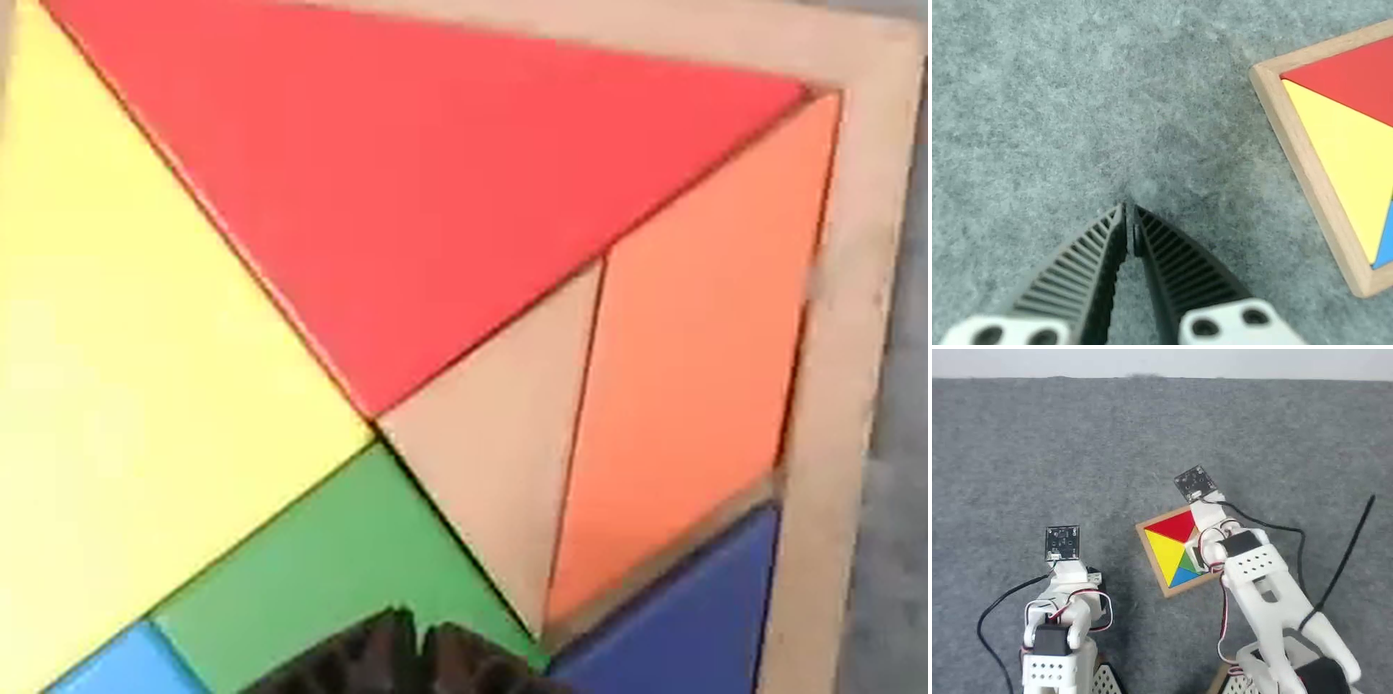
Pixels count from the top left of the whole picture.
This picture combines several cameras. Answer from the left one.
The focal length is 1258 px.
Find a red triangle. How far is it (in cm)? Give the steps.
Position in the image: (429, 178)
Opposite edges: (359, 411), (417, 21)
Span in the image = √((417 − 359)² + (411 − 21)²) = 394 px
Actual span ≈ 4.9 cm
Depth = focal length × actual span ÷ span in the image = 1258 × 4.9 ÷ 394 = 15.6 cm
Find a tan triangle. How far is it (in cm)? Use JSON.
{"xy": [498, 455], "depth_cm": 15.8}
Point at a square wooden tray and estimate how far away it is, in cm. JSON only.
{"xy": [862, 426], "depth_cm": 16.1}
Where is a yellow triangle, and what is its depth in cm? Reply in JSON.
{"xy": [126, 426], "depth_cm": 15.8}
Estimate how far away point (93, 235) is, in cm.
15.7
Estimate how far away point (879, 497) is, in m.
0.172
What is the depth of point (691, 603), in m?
0.160
